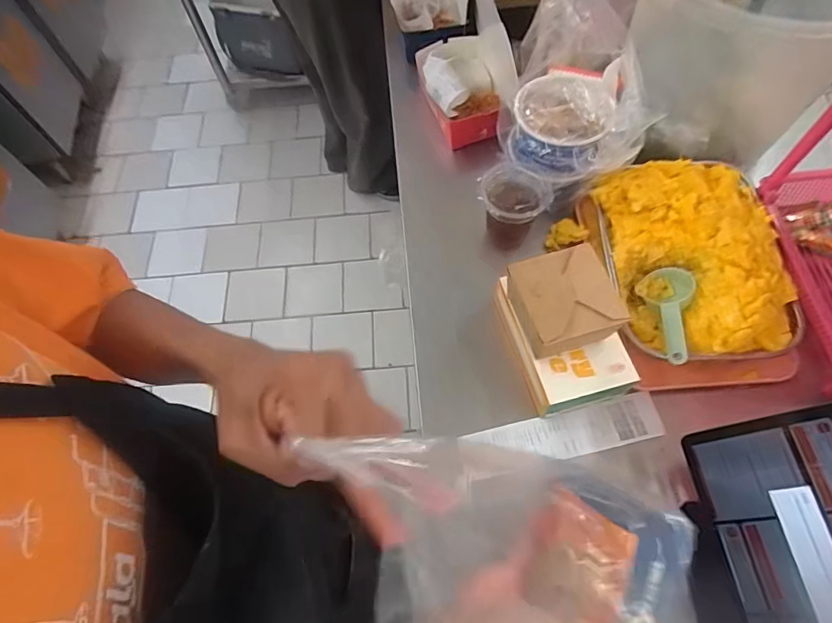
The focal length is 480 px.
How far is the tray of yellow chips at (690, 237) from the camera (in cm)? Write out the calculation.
Opposite edges: (593, 187), (785, 348)
True size ≈ 31.6 cm
Size in pixels = √((785 − 593)² + (348 − 187)²) = 251 px
Depth = focal length × true size ÷ size in pixels = 480 × 31.6 ÷ 251 = 60.4 cm
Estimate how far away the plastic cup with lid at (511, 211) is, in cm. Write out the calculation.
Opposite edges: (541, 178), (492, 245)
True size ≈ 11.2 cm
Size in pixels = √((541 − 492)² + (245 − 178)²) = 83 px
Depth = focal length × true size ÷ size in pixels = 480 × 11.2 ÷ 83 = 64.8 cm
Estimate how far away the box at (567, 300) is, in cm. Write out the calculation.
Opposite edges: (516, 314), (612, 282)
True size ≈ 11.3 cm
Size in pixels = √((612 − 516)² + (314 − 282)²) = 101 px
Depth = focal length × true size ÷ size in pixels = 480 × 11.3 ÷ 101 = 53.7 cm
